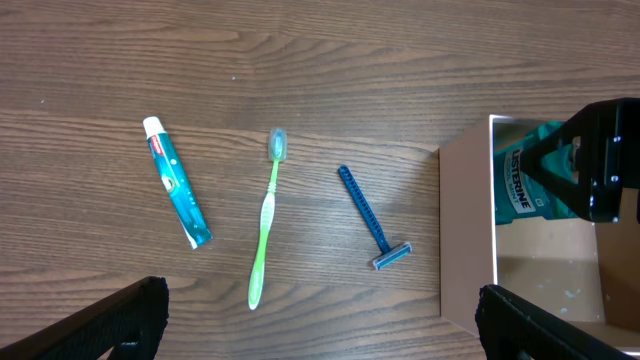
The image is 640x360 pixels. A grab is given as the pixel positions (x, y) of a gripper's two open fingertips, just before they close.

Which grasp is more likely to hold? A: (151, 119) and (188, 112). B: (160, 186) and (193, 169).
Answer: B

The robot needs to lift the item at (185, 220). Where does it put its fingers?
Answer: [[158, 190], [199, 172]]

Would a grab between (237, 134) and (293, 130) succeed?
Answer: No

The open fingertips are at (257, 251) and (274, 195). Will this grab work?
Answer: No

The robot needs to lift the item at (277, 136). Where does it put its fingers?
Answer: [[251, 215], [284, 219]]

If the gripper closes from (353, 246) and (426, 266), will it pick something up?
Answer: No

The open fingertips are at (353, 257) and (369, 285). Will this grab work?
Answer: No

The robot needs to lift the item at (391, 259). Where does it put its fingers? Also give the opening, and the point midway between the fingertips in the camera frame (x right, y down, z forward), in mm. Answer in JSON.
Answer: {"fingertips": [[382, 241], [396, 269]], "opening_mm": 33, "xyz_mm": [72, 78, 341]}

